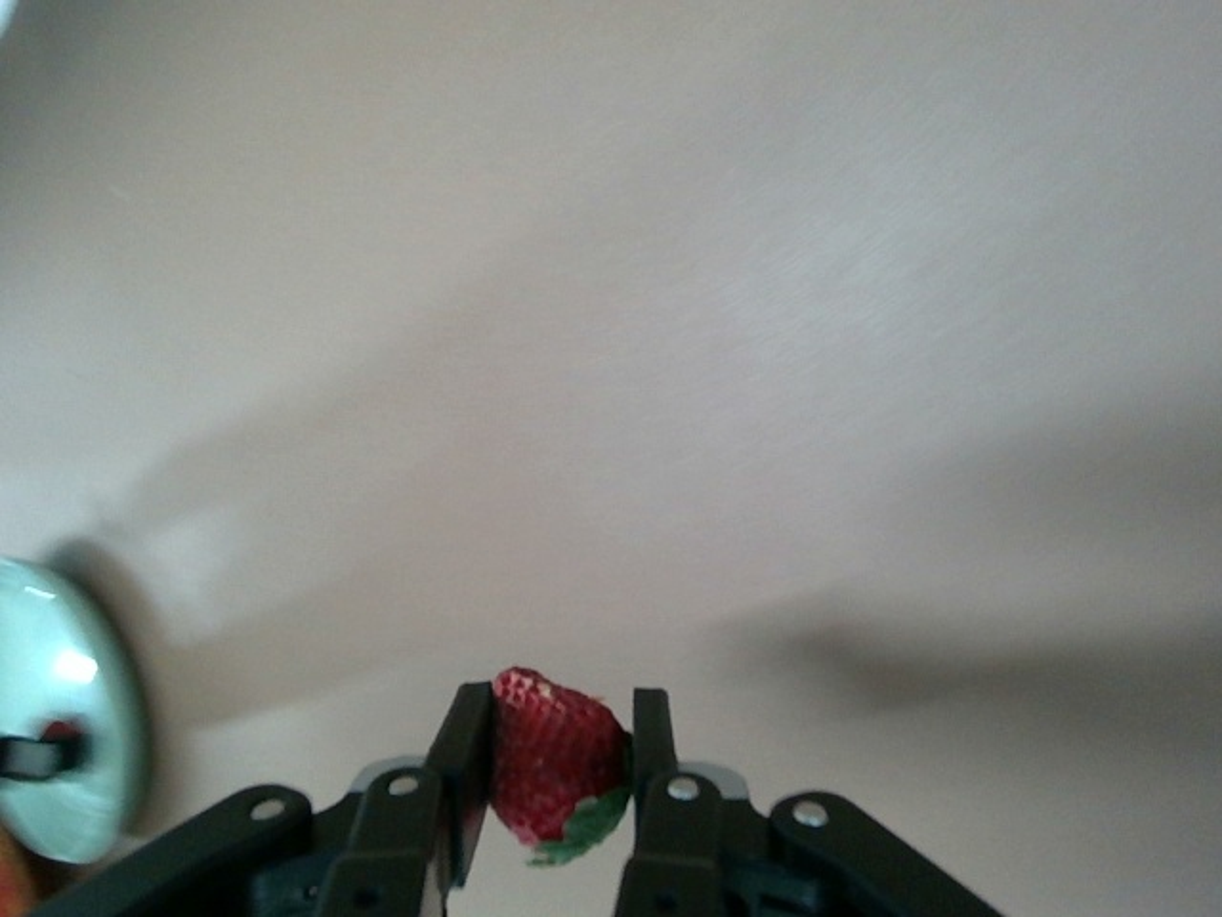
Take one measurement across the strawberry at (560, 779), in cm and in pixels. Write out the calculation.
Real size ≈ 3.3 cm
Edge pixels: (559, 864), (562, 687)
Apparent size = √((562 - 559)² + (864 - 687)²) = 177 px
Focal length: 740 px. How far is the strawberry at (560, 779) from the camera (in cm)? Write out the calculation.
Depth = focal length · real size / apparent size = 740 · 3.3 / 177 = 13.8 cm
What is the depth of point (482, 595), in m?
0.297
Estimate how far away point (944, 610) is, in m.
0.207
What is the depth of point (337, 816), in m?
0.118
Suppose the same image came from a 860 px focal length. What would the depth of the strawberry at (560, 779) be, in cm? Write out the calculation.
Depth = focal length · real size / apparent size = 860 · 3.3 / 177 = 16.0 cm
